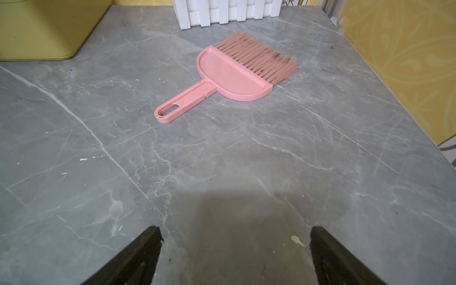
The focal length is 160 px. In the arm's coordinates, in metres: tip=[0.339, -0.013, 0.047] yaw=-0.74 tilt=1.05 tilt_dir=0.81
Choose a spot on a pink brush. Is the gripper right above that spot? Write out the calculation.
Pink brush: pixel (229, 74)
Where the gripper would land: (231, 241)
Error right in the image ≈ -0.005 m
Error up in the image ≈ 0.189 m
Image right, in the arm's axes = (cos(yaw), sin(yaw)) = (cos(-0.74), sin(-0.74)) = (0.738, -0.674)
Image up, in the arm's axes = (-sin(yaw), cos(yaw)) = (0.674, 0.738)
Move = error right × image right + error up × image up = -0.005 × (0.738, -0.674) + 0.189 × (0.674, 0.738) = (0.124, 0.143) m
Goal = tip + move = (0.339, -0.013) + (0.124, 0.143) = (0.463, 0.130) m
Length of the move = √(0.124² + 0.143²) = 0.189 m
Lined up (within 0.02 m)? 0.189 ≥ 0.02, so no
